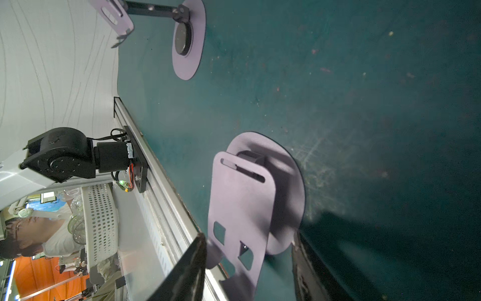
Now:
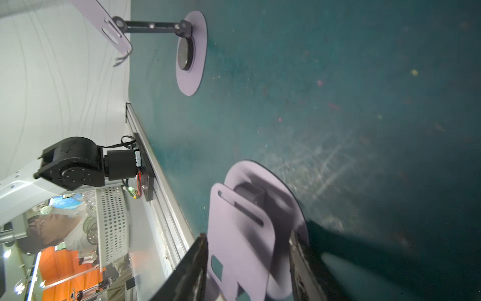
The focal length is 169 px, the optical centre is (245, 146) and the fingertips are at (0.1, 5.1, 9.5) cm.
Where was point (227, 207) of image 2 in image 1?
[229, 172]
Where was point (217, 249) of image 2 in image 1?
[219, 215]
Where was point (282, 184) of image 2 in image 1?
[281, 147]
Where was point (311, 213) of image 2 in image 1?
[307, 167]
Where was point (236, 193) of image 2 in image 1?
[238, 157]
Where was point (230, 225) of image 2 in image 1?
[232, 189]
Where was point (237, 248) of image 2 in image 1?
[239, 209]
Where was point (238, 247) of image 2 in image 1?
[240, 208]
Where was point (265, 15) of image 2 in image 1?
out of view
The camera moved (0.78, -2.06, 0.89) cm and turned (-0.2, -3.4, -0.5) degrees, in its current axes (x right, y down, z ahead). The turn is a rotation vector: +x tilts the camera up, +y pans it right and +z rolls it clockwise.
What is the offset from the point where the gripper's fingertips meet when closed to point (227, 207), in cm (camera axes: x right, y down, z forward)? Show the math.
Same point in image 1: (229, 172)
Lens distortion: small
With the camera's turn undone = (229, 172) rotated by (0.2, 3.4, 0.5) degrees = (239, 171)
Shift in y = 171 - 207 = -36 px
Pixels from centre = 171 - 146 = 25 px
Depth = (focal length · move down - pixels from centre · move ahead) / shift = (169 · (-2.06) - 25 · 0.89) / (-36) = (-348.14 - 22.25) / (-36) = -370.39 / (-36) = 10.3 cm
Right of the camera ≈ -1.1 cm
Down from the camera ≈ 3.5 cm
From the fingertips = (right, down, depth) - fingertips = (-1.1, 3.5, 10.3) - (0.1, 5.1, 9.5) = (-1.2, -1.6, 0.8) cm
Between the fingers? maybe
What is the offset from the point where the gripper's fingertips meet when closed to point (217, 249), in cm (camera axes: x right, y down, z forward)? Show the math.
Same point in image 1: (219, 215)
Lens distortion: small
With the camera's turn undone = (219, 215) rotated by (0.2, 3.4, 0.5) degrees = (229, 214)
Shift in y = 214 - 249 = -35 px
Pixels from centre = 214 - 146 = 68 px
Depth = (focal length · move down - pixels from centre · move ahead) / shift = (169 · (-2.06) - 68 · 0.89) / (-35) = (-348.14 - 60.52) / (-35) = -408.66 / (-35) = 11.7 cm
Right of the camera ≈ -2.0 cm
Down from the camera ≈ 6.7 cm
From the fingertips = (right, down, depth) - fingertips = (-2.0, 6.7, 11.7) - (0.1, 5.1, 9.5) = (-2.1, 1.6, 2.2) cm
Between the fingers? no
